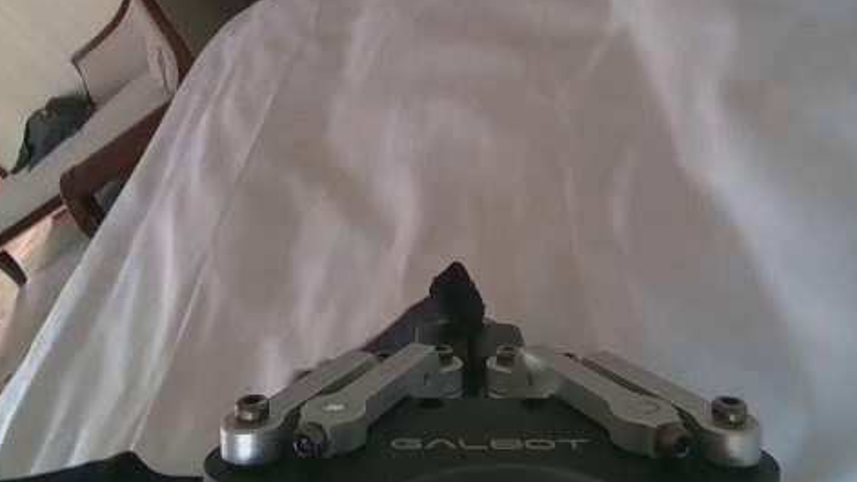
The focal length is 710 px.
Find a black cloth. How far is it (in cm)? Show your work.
Position in the image: (64, 113)
Edges: (20, 151), (84, 97)
Size in pixels = √((84 - 20)² + (151 - 97)²) = 84 px
Real size ≈ 41.0 cm
Distance from the camera = focal length · real size / size in pixels = 710 · 41.0 / 84 = 346.5 cm
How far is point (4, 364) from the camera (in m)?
2.83
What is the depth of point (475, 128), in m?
0.49
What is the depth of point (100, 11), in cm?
345.9
